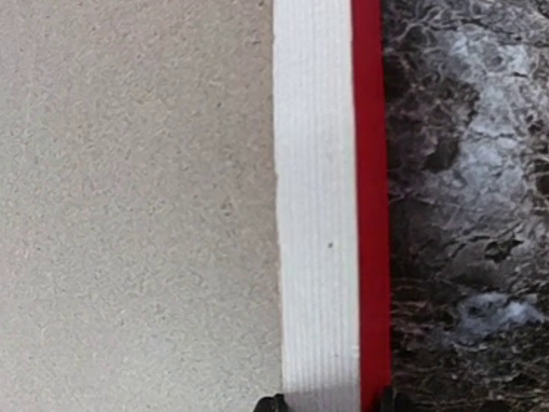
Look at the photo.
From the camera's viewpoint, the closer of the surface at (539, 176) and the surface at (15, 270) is the surface at (539, 176).
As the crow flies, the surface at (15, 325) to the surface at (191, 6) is 4.6 in.
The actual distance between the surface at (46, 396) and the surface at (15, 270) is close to 1.6 in.
